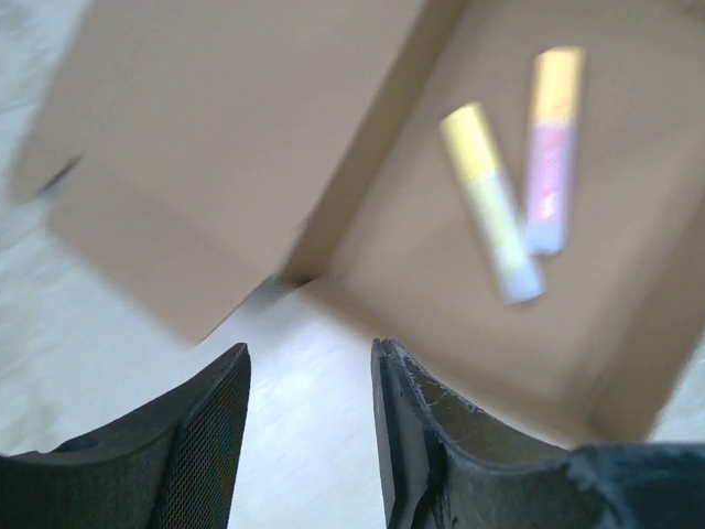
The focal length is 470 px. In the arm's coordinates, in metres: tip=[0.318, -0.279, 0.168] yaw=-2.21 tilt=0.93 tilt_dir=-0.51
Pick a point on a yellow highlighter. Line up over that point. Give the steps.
Yellow highlighter: at (470, 148)
Going straight down, the gripper lands at: (365, 326)
Error right in the image ≈ 0.062 m
Error up in the image ≈ 0.104 m
Image right, in the arm's axes = (cos(yaw), sin(yaw)) = (cos(-2.21), sin(-2.21)) = (-0.597, -0.803)
Image up, in the arm's axes = (-sin(yaw), cos(yaw)) = (0.803, -0.597)
Move = error right × image right + error up × image up = 0.062 × (-0.597, -0.803) + 0.104 × (0.803, -0.597) = (0.046, -0.112) m
Target = tip + move = (0.318, -0.279) + (0.046, -0.112) = (0.364, -0.391) m
Distance to move = √(0.046² + (-0.112)²) = 0.121 m
Lined up before the move (within 0.02 m)? 0.121 ≥ 0.02, so no
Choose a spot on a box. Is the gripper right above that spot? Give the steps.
Box: at (262, 168)
Going straight down, the gripper lands at: (365, 326)
Error right in the image ≈ -0.053 m
Error up in the image ≈ 0.089 m
Image right, in the arm's axes = (cos(yaw), sin(yaw)) = (cos(-2.21), sin(-2.21)) = (-0.597, -0.803)
Image up, in the arm's axes = (-sin(yaw), cos(yaw)) = (0.803, -0.597)
Move = error right × image right + error up × image up = -0.053 × (-0.597, -0.803) + 0.089 × (0.803, -0.597) = (0.103, -0.011) m
Target = tip + move = (0.318, -0.279) + (0.103, -0.011) = (0.421, -0.290) m
Distance to move = √(0.103² + (-0.011)²) = 0.104 m
Lined up (within 0.02 m)? 0.104 ≥ 0.02, so no
